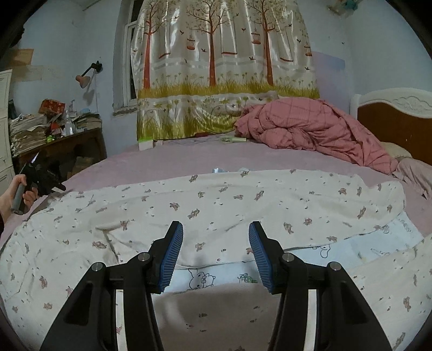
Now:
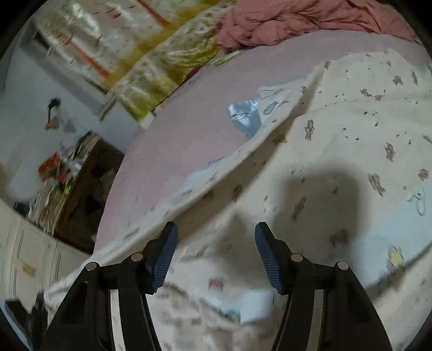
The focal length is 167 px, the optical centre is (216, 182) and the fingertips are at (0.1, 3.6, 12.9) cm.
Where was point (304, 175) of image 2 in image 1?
[243, 218]
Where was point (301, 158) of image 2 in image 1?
[246, 209]
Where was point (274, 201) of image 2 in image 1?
[216, 226]
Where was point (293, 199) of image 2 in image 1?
[229, 224]
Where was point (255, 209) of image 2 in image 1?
[201, 227]
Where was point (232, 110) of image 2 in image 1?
[216, 171]
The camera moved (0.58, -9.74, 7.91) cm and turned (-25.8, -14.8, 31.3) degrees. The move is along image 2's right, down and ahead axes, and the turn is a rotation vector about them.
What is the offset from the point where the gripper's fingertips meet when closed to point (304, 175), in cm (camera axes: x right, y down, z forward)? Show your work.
Match in image 1: (243, 218)
Lens distortion: large, but it mostly cancels out here
Without the rotation = (243, 218) rotated by (25.8, 14.8, -31.3) degrees = (286, 110)
Disparity in y = 110 - 175 = -65 px
Pixels from centre = 110 - 182 = -72 px
Depth = (focal length * move down - pixels from centre * move ahead) / disparity = (167 * (-9.74) - (-72) * 7.91) / (-65) = (-1626.58 - (-569.52)) / (-65) = -1057.06 / (-65) = 16.3 cm
Right of the camera: about 9.6 cm
Down from the camera: about -0.8 cm
Offset = (right, down, depth) - fingertips = (9.6, -0.8, 16.3) - (0.1, 3.6, 12.9) = (9.5, -4.4, 3.4) cm
Between the fingers? no
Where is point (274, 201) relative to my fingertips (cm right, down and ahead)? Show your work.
Match in image 1: (216, 226)
Lens distortion: small
Without the rotation = (216, 226) rotated by (25.8, 14.8, -31.3) degrees = (262, 134)
Disparity in y = 134 - 201 = -67 px
Pixels from centre = 134 - 182 = -48 px
Depth = (focal length * move down - pixels from centre * move ahead) / disparity = (167 * (-9.74) - (-48) * 7.91) / (-67) = (-1626.58 - (-379.68)) / (-67) = -1246.9 / (-67) = 18.6 cm
Right of the camera: about 6.8 cm
Down from the camera: about 2.2 cm
Offset = (right, down, depth) - fingertips = (6.8, 2.2, 18.6) - (0.1, 3.6, 12.9) = (6.7, -1.4, 5.7) cm
Between the fingers? no
